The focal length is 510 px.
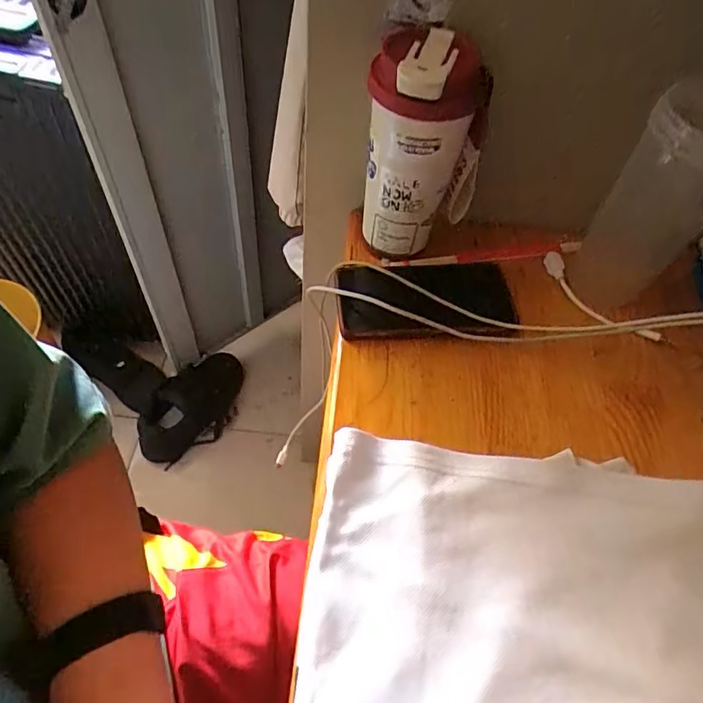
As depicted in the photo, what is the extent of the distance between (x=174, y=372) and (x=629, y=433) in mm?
1034

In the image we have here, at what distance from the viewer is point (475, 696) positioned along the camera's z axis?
0.302m

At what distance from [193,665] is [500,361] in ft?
1.251

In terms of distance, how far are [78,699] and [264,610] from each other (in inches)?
9.38

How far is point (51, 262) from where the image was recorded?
1004mm

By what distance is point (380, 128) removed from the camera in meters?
0.411

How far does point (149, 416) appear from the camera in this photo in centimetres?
120.6

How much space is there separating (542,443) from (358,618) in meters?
0.205

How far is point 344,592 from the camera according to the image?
1.082 feet

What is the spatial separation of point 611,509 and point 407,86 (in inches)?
13.38

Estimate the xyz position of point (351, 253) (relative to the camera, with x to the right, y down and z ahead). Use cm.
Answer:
(0.0, -10.4, 54.7)

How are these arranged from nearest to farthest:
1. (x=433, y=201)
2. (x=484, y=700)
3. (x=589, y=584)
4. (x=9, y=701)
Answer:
1. (x=9, y=701)
2. (x=484, y=700)
3. (x=589, y=584)
4. (x=433, y=201)

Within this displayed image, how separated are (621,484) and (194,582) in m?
0.387

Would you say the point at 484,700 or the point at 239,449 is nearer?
the point at 484,700

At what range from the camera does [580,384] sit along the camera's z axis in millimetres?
448

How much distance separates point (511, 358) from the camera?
45.3 centimetres

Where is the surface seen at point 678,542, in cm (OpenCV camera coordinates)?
(22.8, 13.3, 35.8)

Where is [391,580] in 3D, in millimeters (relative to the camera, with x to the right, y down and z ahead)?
(26, 150, 336)

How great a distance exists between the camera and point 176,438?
1196mm

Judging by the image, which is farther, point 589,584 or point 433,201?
point 433,201

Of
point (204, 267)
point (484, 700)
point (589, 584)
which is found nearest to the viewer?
point (484, 700)

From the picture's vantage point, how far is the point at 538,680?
1.014 ft

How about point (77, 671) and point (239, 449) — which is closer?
point (77, 671)
